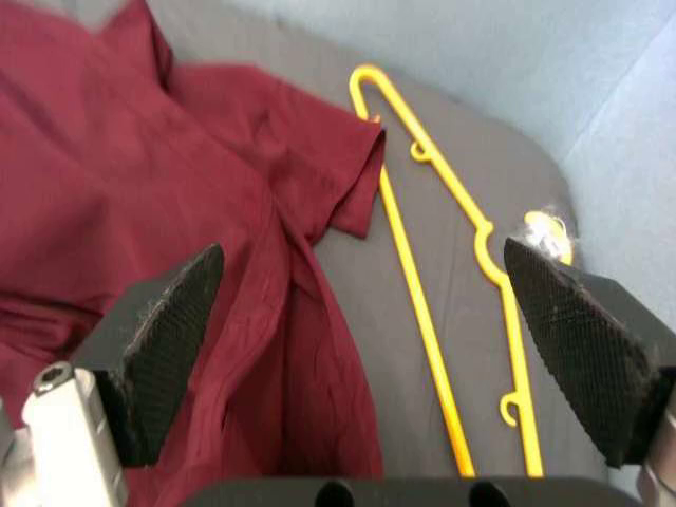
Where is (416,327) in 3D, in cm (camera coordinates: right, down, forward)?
(7.3, 4.9, 30.5)

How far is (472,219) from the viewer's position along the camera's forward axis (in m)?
0.366

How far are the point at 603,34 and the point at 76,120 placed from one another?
1.827 ft

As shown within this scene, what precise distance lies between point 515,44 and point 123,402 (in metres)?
0.526

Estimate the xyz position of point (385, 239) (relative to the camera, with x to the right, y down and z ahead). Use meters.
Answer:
(0.050, -0.012, 0.336)

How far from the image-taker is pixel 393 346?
292mm

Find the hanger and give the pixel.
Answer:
[415, 278]

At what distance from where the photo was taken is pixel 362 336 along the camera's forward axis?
0.953ft

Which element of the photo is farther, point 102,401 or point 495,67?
point 495,67

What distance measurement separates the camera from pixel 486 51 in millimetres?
463

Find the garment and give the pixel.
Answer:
(137, 179)

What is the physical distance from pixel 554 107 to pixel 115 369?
1.821 ft

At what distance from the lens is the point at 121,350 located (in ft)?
0.239

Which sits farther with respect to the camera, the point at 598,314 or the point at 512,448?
the point at 512,448

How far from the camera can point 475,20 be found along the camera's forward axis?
17.51 inches

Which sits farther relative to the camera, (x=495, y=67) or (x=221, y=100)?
(x=495, y=67)

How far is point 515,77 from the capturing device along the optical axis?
471 millimetres

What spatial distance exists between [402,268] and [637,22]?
1.138 feet

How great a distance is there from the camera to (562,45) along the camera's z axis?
16.91 inches
